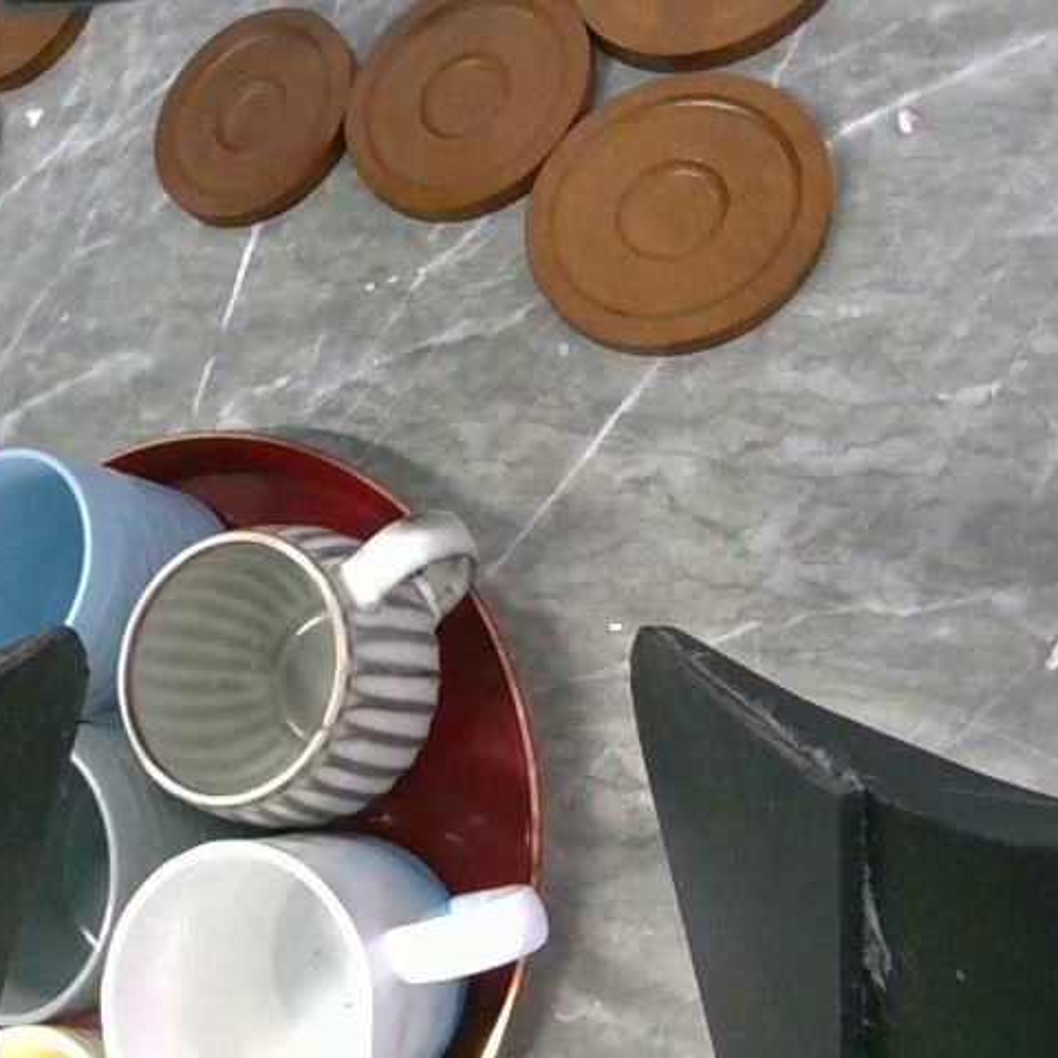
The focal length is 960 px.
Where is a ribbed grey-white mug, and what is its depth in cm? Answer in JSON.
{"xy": [281, 644], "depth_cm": 35.9}
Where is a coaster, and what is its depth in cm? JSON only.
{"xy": [675, 225], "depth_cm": 35.2}
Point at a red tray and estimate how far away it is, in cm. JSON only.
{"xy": [461, 810], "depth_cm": 33.7}
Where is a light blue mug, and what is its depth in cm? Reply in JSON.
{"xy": [47, 538], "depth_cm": 38.0}
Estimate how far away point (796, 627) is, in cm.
30.9
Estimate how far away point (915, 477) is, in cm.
30.4
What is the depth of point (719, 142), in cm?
34.9
